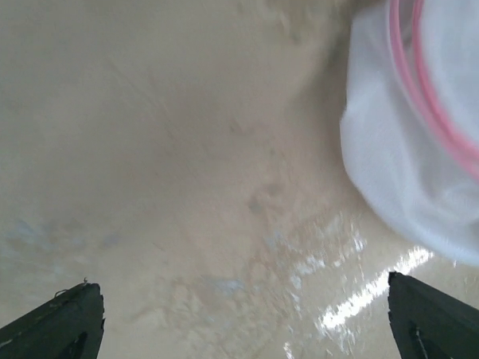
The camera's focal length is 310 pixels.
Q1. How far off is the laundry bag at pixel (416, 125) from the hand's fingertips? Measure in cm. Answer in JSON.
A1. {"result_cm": 15.9}

